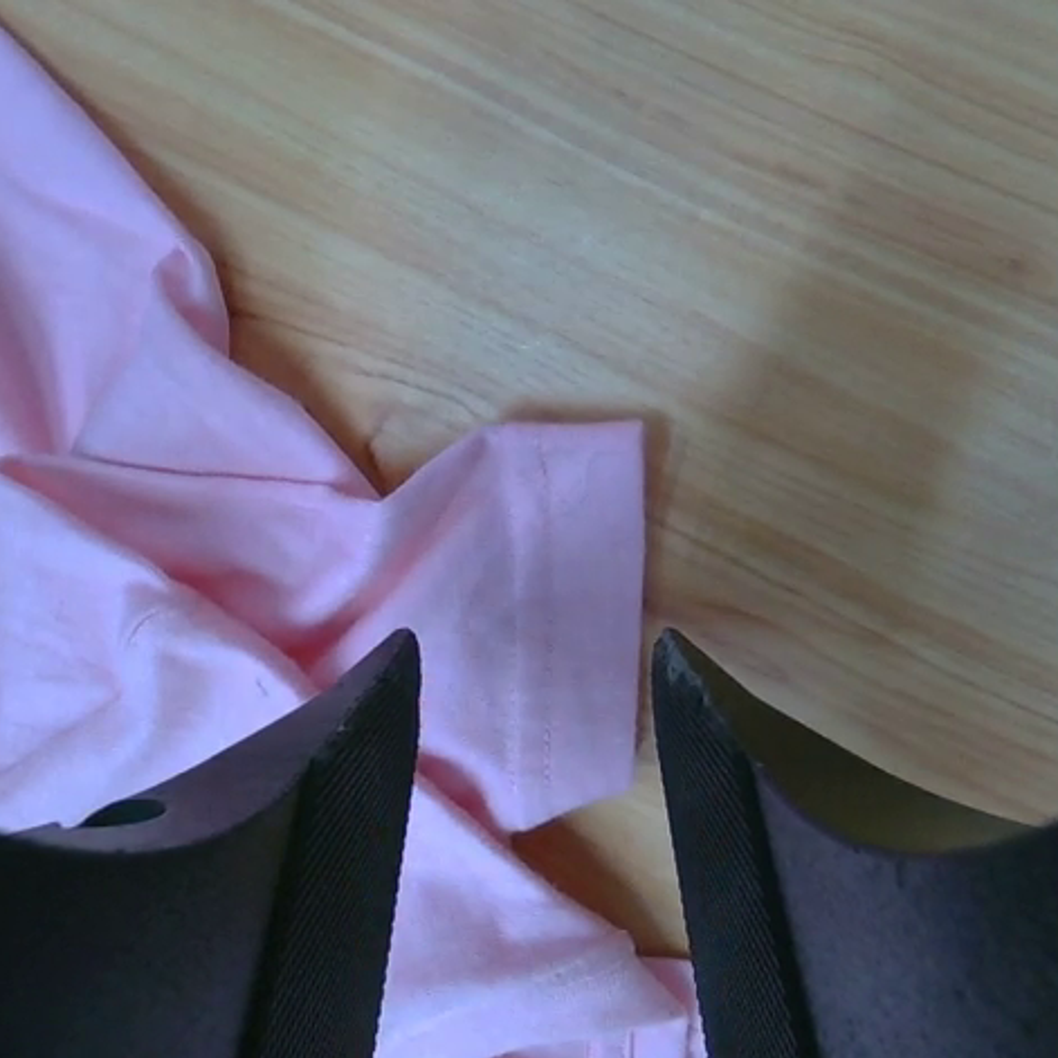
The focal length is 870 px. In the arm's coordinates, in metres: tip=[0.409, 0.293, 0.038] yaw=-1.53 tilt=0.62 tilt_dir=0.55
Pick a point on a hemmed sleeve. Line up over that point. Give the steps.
Hemmed sleeve: pixel (542, 618)
Spot straight below the gripper: (552, 633)
Gap right in the image ≈ -0.002 m
Gap up in the image ≈ 0.002 m
Image right, in the arm's axes = (cos(yaw), sin(yaw)) = (cos(-1.53), sin(-1.53)) = (0.041, -0.999)
Image up, in the arm's axes = (-sin(yaw), cos(yaw)) = (0.999, 0.041)
Move = gap right × image right + gap up × image up = -0.002 × (0.041, -0.999) + 0.002 × (0.999, 0.041) = (0.002, 0.002) m
New position = tip + move = (0.409, 0.293) + (0.002, 0.002) = (0.411, 0.295) m
Distance to move = √(0.002² + 0.002²) = 0.003 m
Lined up to begin with (within 0.02 m)? 0.003 < 0.02, so yes
